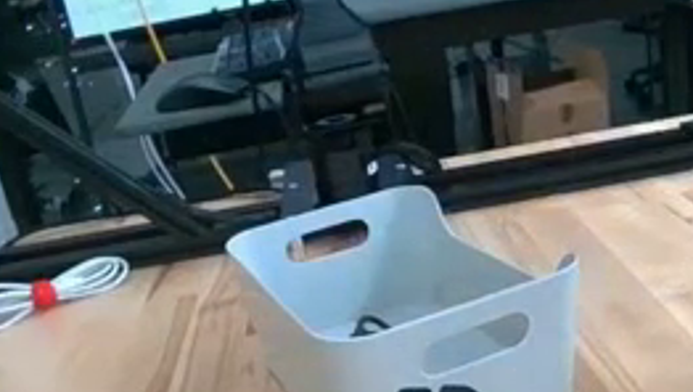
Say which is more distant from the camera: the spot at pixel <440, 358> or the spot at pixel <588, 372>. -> the spot at pixel <588, 372>
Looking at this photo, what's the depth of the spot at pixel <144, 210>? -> 76.6 cm
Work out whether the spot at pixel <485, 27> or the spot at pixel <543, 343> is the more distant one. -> the spot at pixel <485, 27>
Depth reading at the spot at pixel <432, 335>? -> 37.0 cm
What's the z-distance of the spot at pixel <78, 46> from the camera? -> 347.2 cm
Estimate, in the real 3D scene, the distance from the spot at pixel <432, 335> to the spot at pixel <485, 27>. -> 81.1 cm
